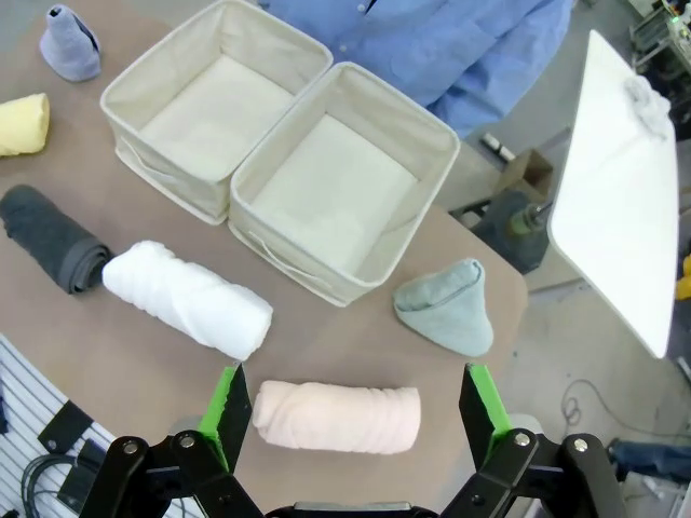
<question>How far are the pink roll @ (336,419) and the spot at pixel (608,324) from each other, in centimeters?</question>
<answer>Around 222.2 cm, point to point.</answer>
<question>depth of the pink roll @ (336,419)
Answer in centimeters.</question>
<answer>47.1 cm from the camera.</answer>
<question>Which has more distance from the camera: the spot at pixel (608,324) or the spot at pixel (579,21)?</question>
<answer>The spot at pixel (579,21) lies farther out.</answer>
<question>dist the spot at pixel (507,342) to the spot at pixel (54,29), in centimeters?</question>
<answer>About 91.6 cm, straight-line.</answer>
